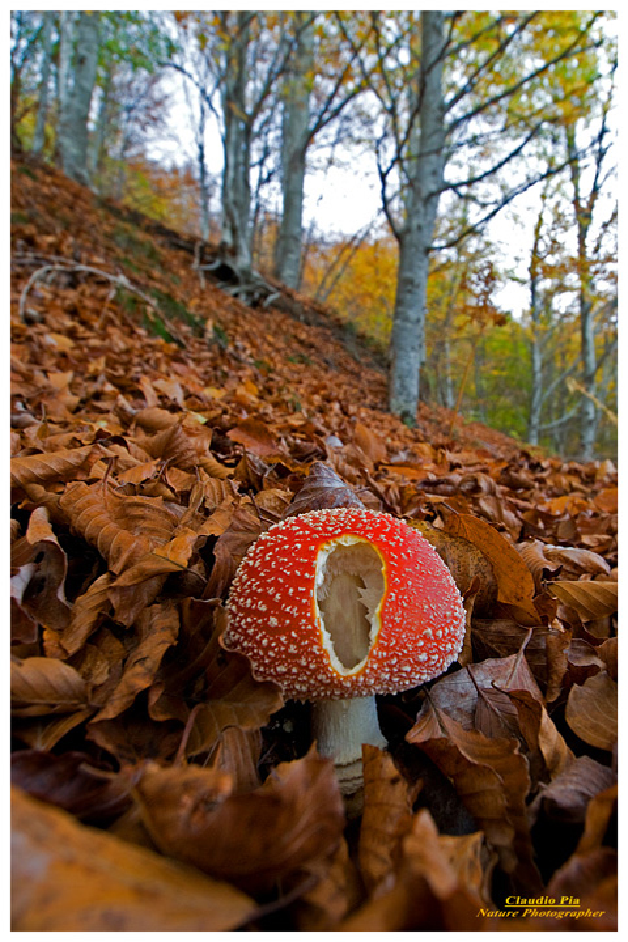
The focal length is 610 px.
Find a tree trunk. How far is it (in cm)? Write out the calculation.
Position in the image: (420, 226)
Opposite edges: (404, 419), (436, 11)
Span in the image = √((436 − 404)² + (419 − 11)²) = 409 px
Real span ≈ 330.0 cm
Distance from the camera = focal length × real span ÷ span in the image = 610 × 330.0 ÷ 409 = 492.2 cm
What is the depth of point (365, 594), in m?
1.09
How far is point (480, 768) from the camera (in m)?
0.86
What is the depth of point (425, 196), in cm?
478.5
